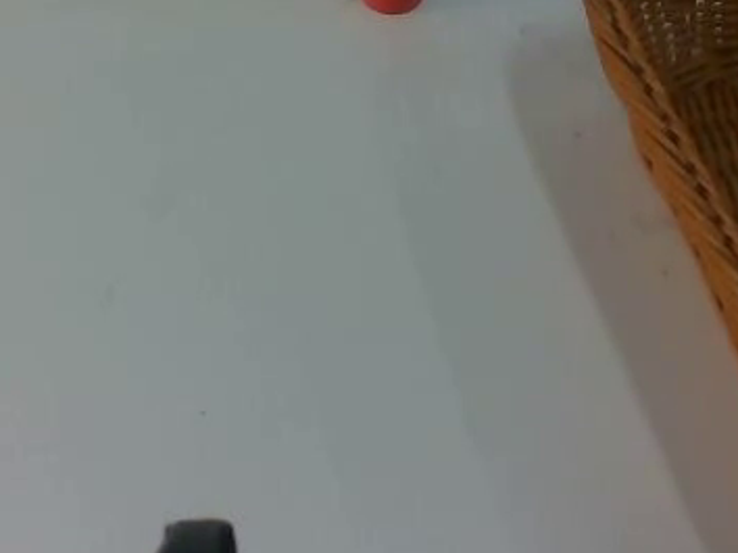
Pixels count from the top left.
From where this photo was taken, how far away is the surface at (345, 339)? -> It's roughly 0.503 metres from the lens.
Give me the range from the camera to the surface at (707, 437). -> That's 0.477 metres.
Checking: how far is the surface at (101, 314) from my camera right now? -> Looks like 0.509 metres.
